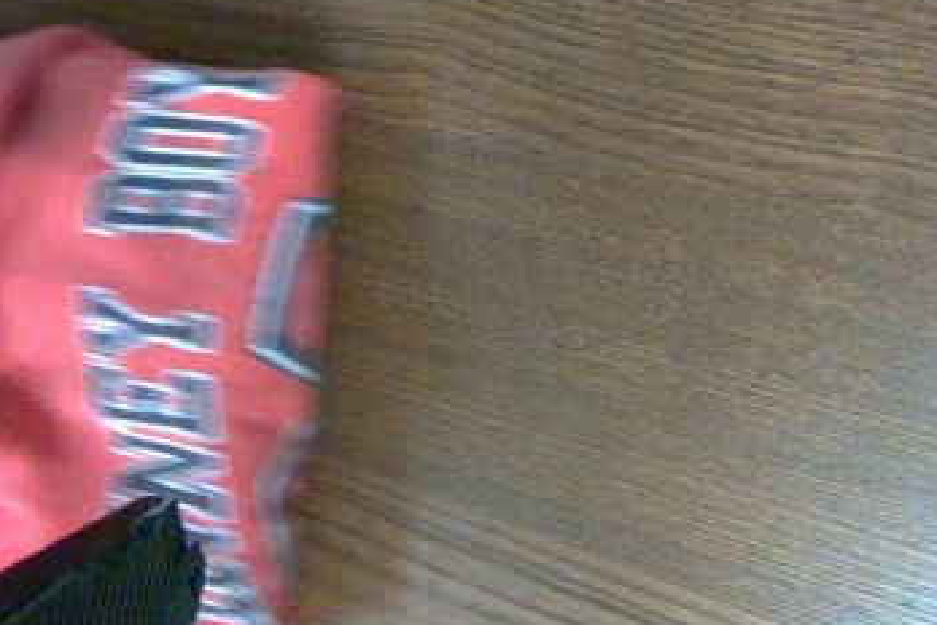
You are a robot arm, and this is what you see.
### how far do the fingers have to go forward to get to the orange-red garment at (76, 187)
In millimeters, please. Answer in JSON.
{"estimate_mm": 195}

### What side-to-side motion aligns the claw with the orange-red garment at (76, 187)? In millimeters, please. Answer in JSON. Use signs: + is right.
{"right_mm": -173}

